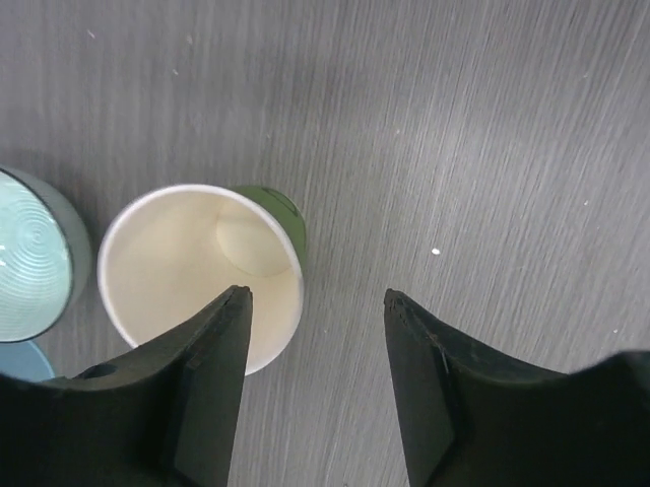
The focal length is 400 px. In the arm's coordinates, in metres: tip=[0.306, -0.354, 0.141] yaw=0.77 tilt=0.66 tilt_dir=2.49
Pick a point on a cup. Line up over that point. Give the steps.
Cup: at (160, 254)
Where the gripper would land: (340, 232)
Error right in the picture ~ -0.083 m
Error up in the picture ~ 0.004 m
Picture right, in the arm's axes = (cos(yaw), sin(yaw)) = (cos(0.77), sin(0.77)) = (0.718, 0.696)
Picture up, in the arm's axes = (-sin(yaw), cos(yaw)) = (-0.696, 0.718)
Move = error right * picture right + error up * picture up = -0.083 * (0.718, 0.696) + 0.004 * (-0.696, 0.718) = (-0.062, -0.055) m
New position = tip + move = (0.306, -0.354) + (-0.062, -0.055) = (0.244, -0.409) m
Distance to move = sqrt((-0.062)**2 + (-0.055)**2) = 0.083 m
Lined up already (within 0.02 m)? 0.083 >= 0.02, so no
